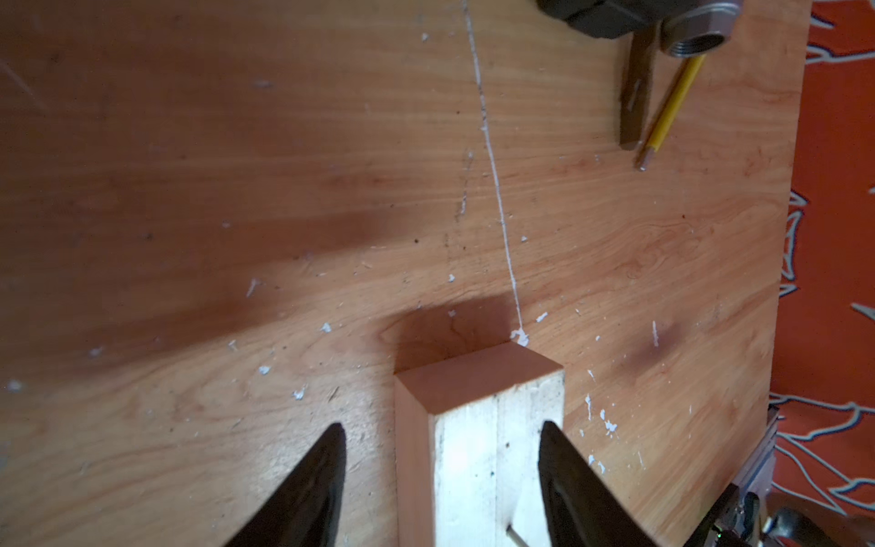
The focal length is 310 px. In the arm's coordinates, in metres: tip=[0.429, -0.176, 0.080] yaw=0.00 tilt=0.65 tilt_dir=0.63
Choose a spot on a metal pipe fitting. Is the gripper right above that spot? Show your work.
Metal pipe fitting: at (697, 31)
Spot straight below the gripper: (375, 364)
Error right in the image ≈ 0.223 m
Error up in the image ≈ 0.188 m
Image right, in the arm's axes = (cos(yaw), sin(yaw)) = (cos(0.00), sin(0.00)) = (1.000, 0.000)
Image up, in the arm's axes = (-sin(yaw), cos(yaw)) = (0.000, 1.000)
Move = error right × image right + error up × image up = 0.223 × (1.000, 0.000) + 0.188 × (0.000, 1.000) = (0.223, 0.188) m
New position = tip + move = (0.429, -0.176) + (0.223, 0.188) = (0.652, 0.012) m
Length of the move = √(0.223² + 0.188²) = 0.292 m
Lined up (within 0.02 m)? 0.292 ≥ 0.02, so no
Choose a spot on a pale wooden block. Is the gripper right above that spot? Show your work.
Pale wooden block: at (475, 403)
Spot straight below the gripper: (375, 364)
Error right in the image ≈ 0.032 m
Error up in the image ≈ -0.010 m
Image right, in the arm's axes = (cos(yaw), sin(yaw)) = (cos(0.00), sin(0.00)) = (1.000, 0.000)
Image up, in the arm's axes = (-sin(yaw), cos(yaw)) = (0.000, 1.000)
Move = error right × image right + error up × image up = 0.032 × (1.000, 0.000) + (-0.010) × (0.000, 1.000) = (0.032, -0.010) m
New position = tip + move = (0.429, -0.176) + (0.032, -0.010) = (0.461, -0.186) m
Length of the move = √(0.032² + (-0.010)²) = 0.034 m
Lined up (within 0.02 m)? 0.034 ≥ 0.02, so no
